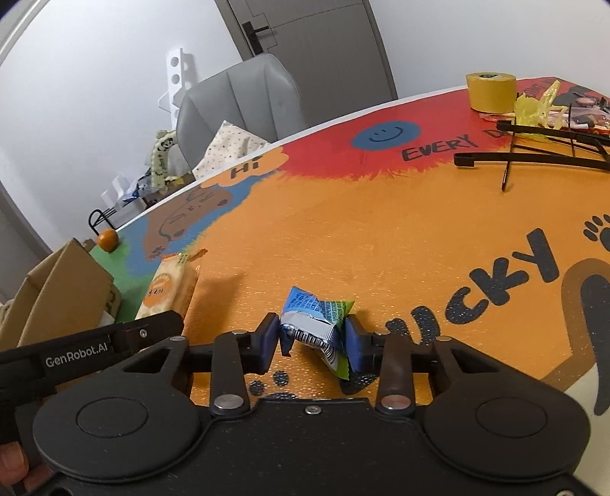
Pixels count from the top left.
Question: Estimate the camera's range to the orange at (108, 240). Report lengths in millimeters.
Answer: Approximately 411 millimeters.

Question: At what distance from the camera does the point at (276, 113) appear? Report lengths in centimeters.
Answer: The depth is 86 centimeters.

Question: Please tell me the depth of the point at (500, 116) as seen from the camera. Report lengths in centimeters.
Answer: I'd say 30 centimeters.

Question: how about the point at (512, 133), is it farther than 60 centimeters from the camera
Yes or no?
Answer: No

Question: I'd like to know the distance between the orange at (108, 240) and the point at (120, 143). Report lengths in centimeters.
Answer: Best guess: 173 centimeters.

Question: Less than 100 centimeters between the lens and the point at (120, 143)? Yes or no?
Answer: No

